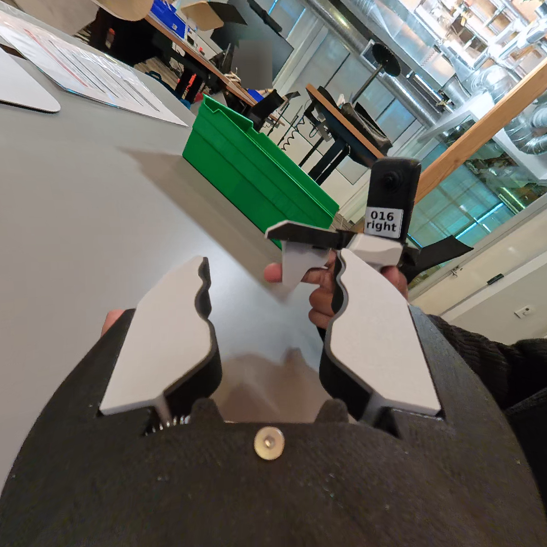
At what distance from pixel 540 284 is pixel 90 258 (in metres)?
3.411

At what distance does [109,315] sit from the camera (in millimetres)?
163

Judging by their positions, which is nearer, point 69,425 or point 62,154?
point 69,425

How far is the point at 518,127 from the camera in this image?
3003mm

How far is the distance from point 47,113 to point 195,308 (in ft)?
1.117

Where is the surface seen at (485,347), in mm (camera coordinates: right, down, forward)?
(304, 106, 360)

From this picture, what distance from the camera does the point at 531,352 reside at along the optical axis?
0.350 meters

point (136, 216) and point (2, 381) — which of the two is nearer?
point (2, 381)

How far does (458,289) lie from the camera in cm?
323.5

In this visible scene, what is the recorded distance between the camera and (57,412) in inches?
2.34

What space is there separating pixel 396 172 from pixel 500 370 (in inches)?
12.40

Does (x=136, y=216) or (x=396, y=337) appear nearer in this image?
(x=396, y=337)

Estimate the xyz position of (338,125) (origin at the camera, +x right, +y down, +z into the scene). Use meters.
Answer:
(0.408, -0.937, 1.575)

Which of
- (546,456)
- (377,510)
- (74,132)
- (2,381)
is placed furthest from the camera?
(74,132)

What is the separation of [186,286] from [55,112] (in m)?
0.333

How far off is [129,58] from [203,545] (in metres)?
3.329

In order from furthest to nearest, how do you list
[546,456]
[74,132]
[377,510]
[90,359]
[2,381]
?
[74,132] → [546,456] → [2,381] → [90,359] → [377,510]

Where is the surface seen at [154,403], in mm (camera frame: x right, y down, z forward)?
(-29, 31, 61)

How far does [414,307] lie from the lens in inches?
3.45

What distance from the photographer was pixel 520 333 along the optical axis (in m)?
2.489

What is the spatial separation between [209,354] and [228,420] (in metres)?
0.127

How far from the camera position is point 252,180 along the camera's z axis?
0.409 metres

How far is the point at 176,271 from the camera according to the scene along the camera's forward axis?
0.109 m
